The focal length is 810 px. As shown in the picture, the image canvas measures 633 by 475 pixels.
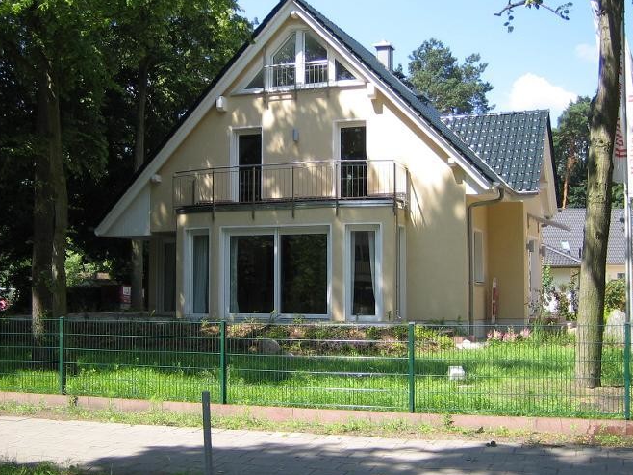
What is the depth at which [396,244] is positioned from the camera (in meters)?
19.5

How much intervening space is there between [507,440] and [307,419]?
2532 millimetres

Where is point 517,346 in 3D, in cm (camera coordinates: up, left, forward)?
(-138, -253, 1036)

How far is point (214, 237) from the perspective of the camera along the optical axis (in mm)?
20327

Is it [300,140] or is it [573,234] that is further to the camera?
[573,234]

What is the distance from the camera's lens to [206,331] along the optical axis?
514 inches

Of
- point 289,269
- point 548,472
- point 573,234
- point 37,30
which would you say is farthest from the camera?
point 573,234

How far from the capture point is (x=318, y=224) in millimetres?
19679

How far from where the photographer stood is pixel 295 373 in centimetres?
1072

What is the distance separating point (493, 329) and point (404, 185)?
27.0ft

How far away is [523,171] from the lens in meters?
22.2

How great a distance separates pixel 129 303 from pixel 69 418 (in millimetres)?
25081

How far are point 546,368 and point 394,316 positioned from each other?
30.7 ft

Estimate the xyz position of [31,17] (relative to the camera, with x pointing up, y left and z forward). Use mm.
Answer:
(4026, 5221, 14646)

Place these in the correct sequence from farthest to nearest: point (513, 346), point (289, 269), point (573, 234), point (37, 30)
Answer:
point (573, 234), point (289, 269), point (37, 30), point (513, 346)

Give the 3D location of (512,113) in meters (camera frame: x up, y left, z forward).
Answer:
(3.59, -5.68, 23.86)

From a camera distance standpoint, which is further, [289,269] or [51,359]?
[289,269]

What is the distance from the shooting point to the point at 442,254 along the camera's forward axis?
65.3 ft

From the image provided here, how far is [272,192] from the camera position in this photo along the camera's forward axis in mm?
20862

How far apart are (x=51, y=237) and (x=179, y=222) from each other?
5.41 metres

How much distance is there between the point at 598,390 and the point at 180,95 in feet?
72.8

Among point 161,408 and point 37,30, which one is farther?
point 37,30

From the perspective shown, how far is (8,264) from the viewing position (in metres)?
31.3
